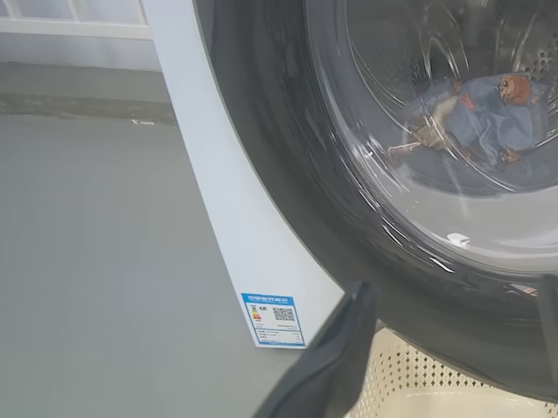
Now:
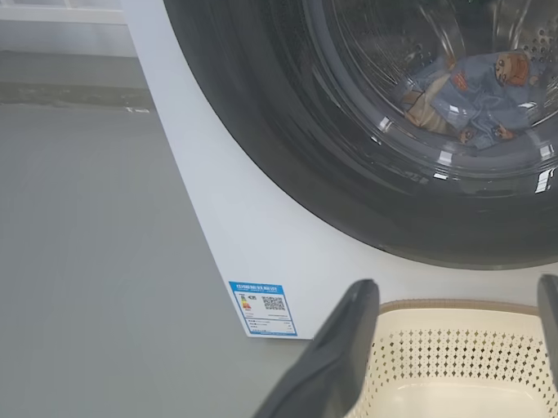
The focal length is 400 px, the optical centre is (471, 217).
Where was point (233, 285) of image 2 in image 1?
[244, 296]
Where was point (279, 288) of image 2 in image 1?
[289, 300]
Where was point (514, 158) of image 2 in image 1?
[519, 178]
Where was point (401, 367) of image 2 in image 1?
[407, 377]
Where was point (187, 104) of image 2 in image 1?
[207, 125]
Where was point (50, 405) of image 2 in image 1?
[61, 415]
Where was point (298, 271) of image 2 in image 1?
[308, 283]
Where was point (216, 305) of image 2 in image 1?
[224, 316]
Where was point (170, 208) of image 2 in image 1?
[177, 220]
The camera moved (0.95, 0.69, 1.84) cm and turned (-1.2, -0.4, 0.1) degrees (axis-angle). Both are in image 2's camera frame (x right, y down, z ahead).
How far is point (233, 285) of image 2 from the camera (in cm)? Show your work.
Same point in image 1: (244, 296)
Lens distortion: small
Corrected for the turn = (244, 296) rotated by (1.2, 0.4, -0.1) degrees = (249, 287)
Shift in x = 249 - 233 = 16 px
Pixels from centre = 249 - 471 = -222 px
Depth = (focal length * move right - pixels from centre * move ahead) / shift = (400 * 0.95 - (-222) * 1.84) / 16 = (380 - (-408.48)) / 16 = 788.48 / 16 = 49.3 cm
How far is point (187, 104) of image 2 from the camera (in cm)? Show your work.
Same point in image 1: (207, 125)
Lens distortion: too large to triangulate
Estimated depth ~ 34.9 cm
